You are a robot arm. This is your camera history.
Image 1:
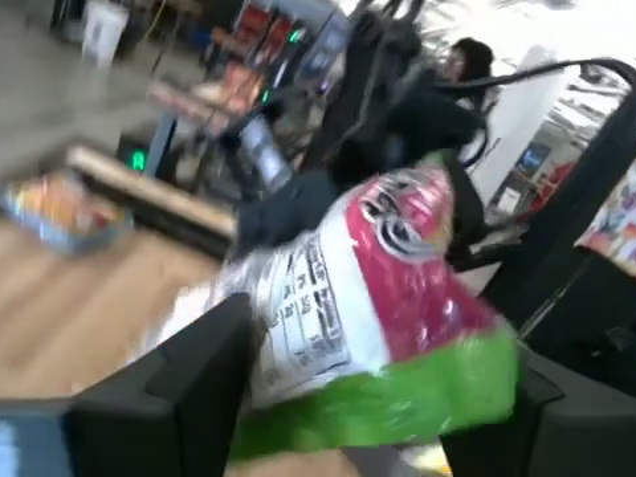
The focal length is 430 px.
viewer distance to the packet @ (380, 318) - 8.1 cm.
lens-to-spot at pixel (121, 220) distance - 59.3 cm.
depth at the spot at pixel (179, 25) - 519.0 cm.
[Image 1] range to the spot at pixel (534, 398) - 6.2 cm.
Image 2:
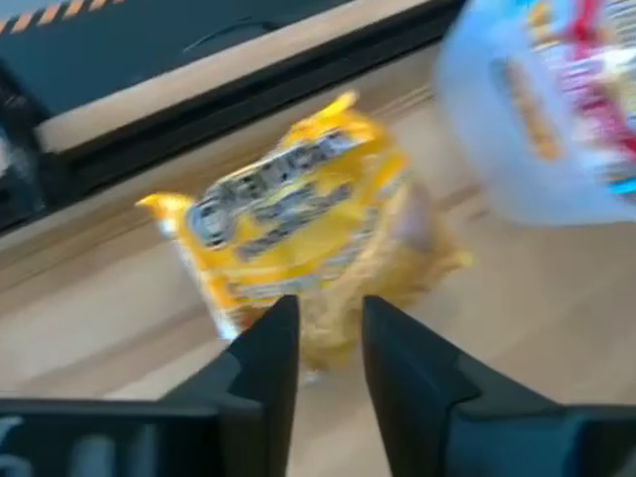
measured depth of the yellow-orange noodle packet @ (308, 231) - 19.6 cm.
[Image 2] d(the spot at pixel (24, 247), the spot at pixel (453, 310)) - 23.2 cm.
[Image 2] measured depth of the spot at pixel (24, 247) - 20.3 cm.
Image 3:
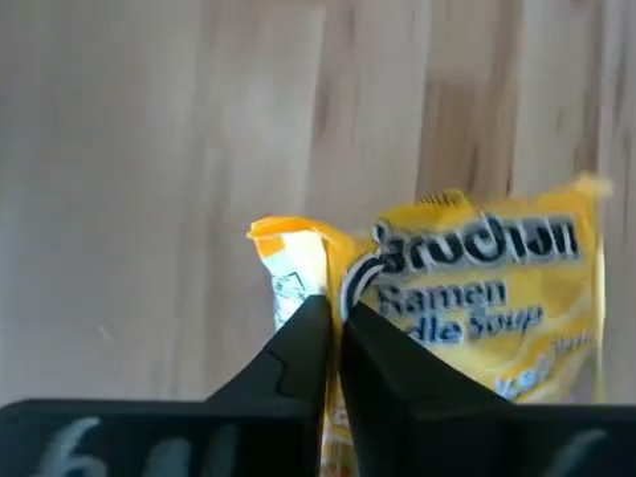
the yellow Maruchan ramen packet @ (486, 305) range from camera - 12.5 cm.
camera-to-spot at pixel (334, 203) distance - 15.6 cm.
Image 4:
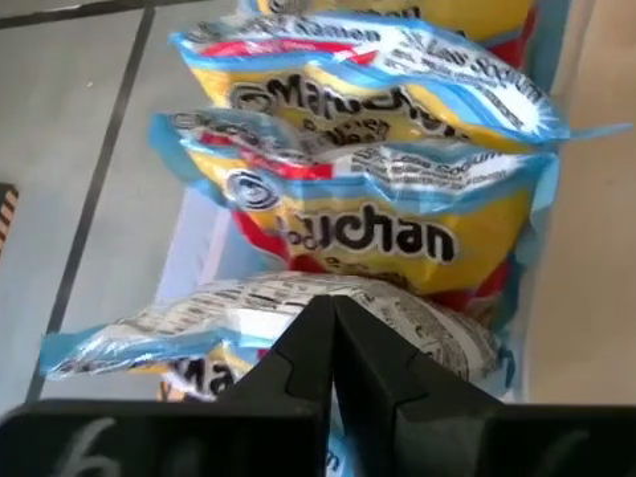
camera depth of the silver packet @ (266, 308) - 11.7 cm.
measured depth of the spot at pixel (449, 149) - 11.6 cm.
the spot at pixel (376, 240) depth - 12.2 cm.
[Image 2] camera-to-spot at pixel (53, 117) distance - 20.9 cm.
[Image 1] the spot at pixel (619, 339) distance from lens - 77.6 cm.
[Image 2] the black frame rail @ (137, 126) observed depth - 20.5 cm.
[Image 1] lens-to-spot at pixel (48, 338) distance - 39.7 cm.
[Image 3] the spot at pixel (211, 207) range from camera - 14.3 cm.
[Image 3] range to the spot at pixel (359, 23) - 16.3 cm.
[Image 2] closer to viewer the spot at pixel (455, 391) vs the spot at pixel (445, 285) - The spot at pixel (455, 391).
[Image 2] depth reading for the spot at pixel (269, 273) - 18.8 cm.
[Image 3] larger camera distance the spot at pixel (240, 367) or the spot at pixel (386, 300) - The spot at pixel (240, 367).
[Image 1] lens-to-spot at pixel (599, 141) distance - 60.6 cm.
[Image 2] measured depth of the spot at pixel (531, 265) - 26.8 cm.
